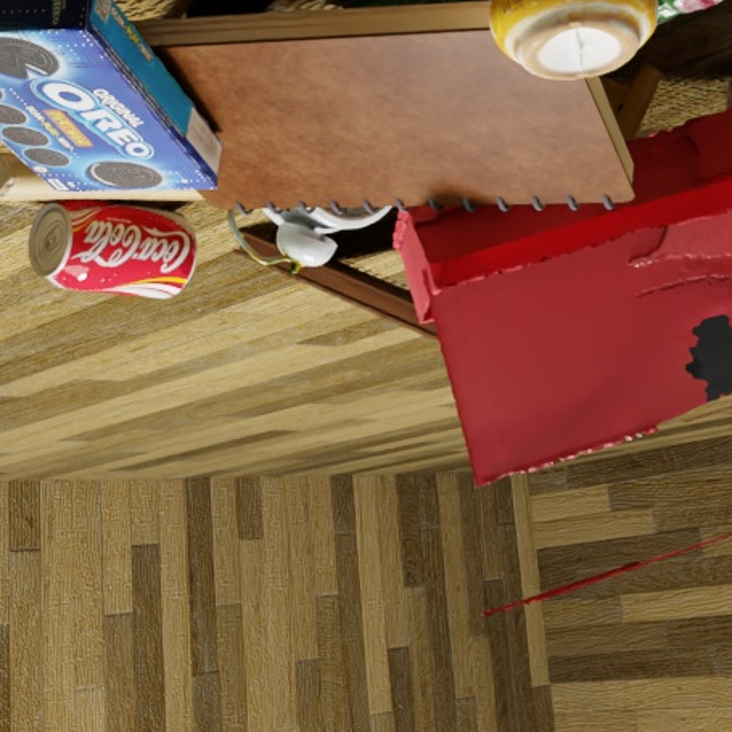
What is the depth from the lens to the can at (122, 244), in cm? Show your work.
Edge pixels: (28, 241), (196, 256)
True size across the line of sight ≈ 11.8 cm
Size in pixels = √((196 − 28)² + (256 − 241)²) = 169 px
Focal length ≈ 1480 px
Depth = focal length × true size ÷ size in pixels = 1480 × 11.8 ÷ 169 = 103.3 cm
